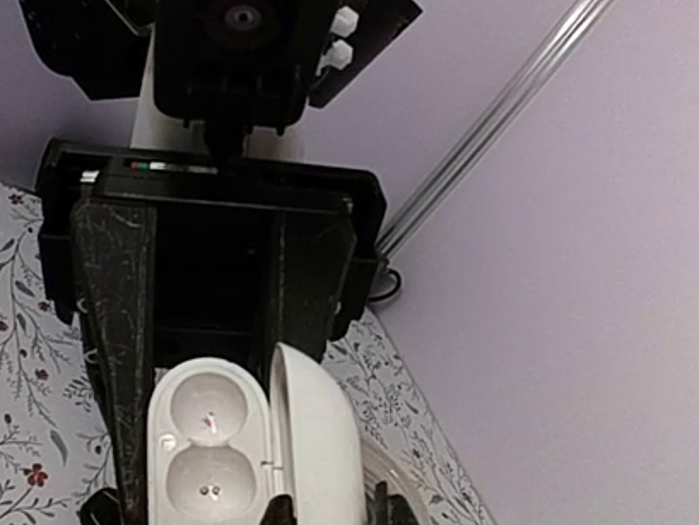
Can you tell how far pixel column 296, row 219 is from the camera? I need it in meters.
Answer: It's roughly 0.147 meters from the lens.
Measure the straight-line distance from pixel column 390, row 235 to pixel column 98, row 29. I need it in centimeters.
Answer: Best guess: 77.7 centimeters.
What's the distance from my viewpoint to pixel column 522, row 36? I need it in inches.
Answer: 31.8 inches, roughly.
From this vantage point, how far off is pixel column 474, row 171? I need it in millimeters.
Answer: Around 903 millimeters.
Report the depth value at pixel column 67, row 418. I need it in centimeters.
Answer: 42.4 centimeters or so.
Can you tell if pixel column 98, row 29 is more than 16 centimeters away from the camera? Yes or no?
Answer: yes
